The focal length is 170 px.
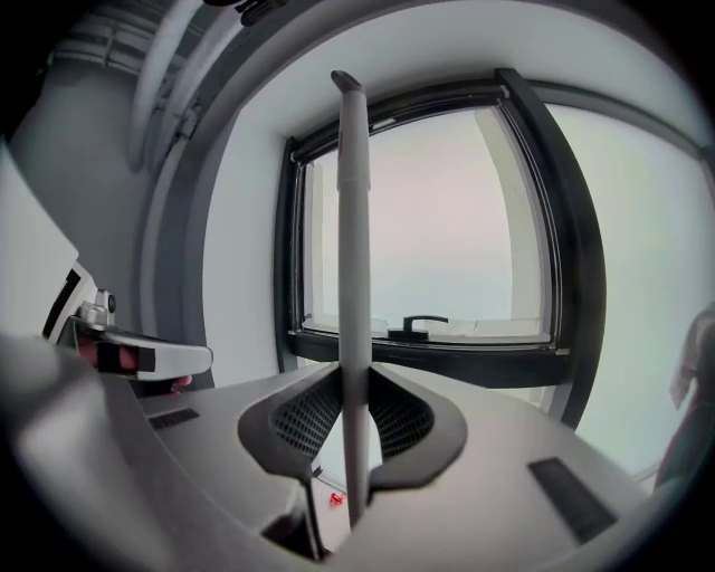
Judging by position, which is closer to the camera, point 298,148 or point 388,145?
point 388,145

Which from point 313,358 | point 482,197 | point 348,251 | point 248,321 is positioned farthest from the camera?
point 313,358

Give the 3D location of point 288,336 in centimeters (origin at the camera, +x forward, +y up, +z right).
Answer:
(59.8, -20.1, -26.6)

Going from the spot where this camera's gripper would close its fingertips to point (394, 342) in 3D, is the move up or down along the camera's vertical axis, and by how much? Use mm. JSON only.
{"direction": "down", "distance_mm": 108}

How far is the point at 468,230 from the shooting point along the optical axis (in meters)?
0.404

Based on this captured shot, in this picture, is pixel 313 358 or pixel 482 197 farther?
pixel 313 358

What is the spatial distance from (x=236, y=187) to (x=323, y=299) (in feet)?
1.671

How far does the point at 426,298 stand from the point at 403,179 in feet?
1.249

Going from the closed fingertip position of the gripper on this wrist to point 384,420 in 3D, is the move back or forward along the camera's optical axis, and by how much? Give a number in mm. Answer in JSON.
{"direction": "back", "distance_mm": 25}

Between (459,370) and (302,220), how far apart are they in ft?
2.345

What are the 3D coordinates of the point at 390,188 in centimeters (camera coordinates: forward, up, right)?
(50.3, 31.1, 10.2)

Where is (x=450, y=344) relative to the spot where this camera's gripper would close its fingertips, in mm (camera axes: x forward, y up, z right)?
(280, -102, 240)

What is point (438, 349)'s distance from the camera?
1.261 ft

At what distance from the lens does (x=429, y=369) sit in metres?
0.387

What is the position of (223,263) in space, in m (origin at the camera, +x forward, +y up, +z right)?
(0.429, 0.062, -0.407)

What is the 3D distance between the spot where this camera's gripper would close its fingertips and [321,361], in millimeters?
501

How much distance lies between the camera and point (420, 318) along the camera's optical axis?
446 millimetres

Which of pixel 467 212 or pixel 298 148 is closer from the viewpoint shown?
pixel 467 212

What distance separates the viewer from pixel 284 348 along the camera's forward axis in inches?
22.86

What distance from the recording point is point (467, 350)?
35.1 cm

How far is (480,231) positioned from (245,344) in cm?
78.2

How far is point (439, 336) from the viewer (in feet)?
1.384

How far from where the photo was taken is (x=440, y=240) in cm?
43.9

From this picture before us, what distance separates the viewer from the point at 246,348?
1.561 feet

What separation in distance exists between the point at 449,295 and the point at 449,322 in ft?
0.240

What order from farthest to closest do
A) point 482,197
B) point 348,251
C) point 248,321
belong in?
point 248,321, point 482,197, point 348,251

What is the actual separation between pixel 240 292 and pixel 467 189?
2.470ft
